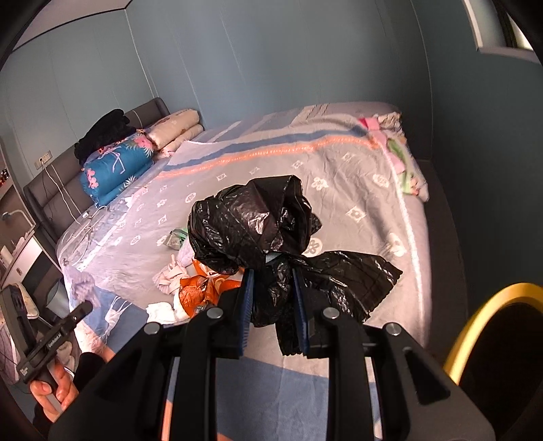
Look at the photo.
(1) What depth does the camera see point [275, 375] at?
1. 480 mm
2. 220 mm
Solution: 2
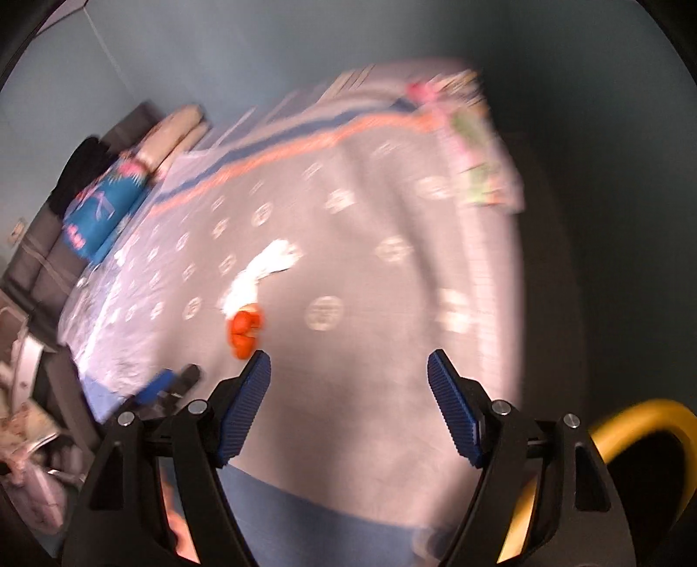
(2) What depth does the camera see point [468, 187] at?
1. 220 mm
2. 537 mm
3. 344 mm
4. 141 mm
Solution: 3
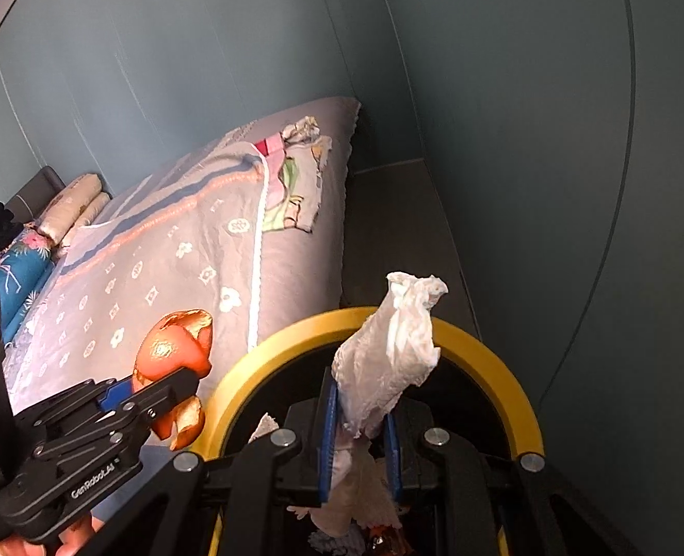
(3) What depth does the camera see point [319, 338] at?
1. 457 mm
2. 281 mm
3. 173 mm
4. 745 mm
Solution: 2
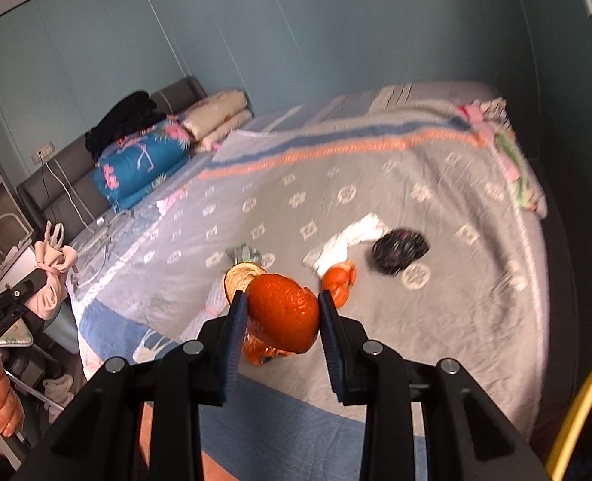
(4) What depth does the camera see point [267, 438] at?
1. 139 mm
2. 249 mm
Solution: 2
